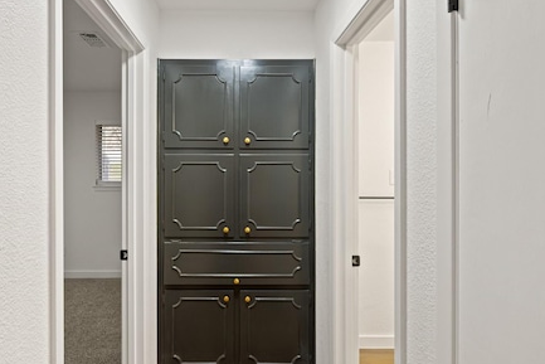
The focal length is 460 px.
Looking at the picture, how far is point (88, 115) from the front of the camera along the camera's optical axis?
6.24 metres

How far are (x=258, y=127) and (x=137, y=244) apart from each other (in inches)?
45.5

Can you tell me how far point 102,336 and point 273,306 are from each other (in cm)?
180

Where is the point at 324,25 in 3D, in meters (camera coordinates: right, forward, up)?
(0.32, 2.87, 0.97)

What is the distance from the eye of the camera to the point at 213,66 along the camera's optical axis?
124 inches

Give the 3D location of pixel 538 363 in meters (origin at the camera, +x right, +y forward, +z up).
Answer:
(0.45, 0.82, -0.31)

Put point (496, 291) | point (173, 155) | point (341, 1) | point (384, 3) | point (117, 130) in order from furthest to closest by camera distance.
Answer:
1. point (117, 130)
2. point (173, 155)
3. point (341, 1)
4. point (384, 3)
5. point (496, 291)

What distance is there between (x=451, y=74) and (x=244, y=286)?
2337 mm

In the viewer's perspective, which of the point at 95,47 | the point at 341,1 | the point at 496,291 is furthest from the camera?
the point at 95,47

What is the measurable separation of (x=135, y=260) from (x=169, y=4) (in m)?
1.71

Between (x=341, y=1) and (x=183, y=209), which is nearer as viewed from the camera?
(x=341, y=1)

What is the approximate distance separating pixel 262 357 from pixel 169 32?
235cm

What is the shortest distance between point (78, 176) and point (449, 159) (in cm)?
600

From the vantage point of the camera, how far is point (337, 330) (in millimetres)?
2552

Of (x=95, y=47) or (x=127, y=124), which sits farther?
(x=95, y=47)

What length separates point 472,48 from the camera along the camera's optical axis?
3.39ft

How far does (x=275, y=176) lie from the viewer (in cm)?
318

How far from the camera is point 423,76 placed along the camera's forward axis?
1.37 meters

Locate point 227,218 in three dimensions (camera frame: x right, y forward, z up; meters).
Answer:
(-0.32, 3.17, -0.25)

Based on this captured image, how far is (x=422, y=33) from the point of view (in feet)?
4.51

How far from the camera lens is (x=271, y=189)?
3184mm

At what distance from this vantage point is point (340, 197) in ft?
8.45
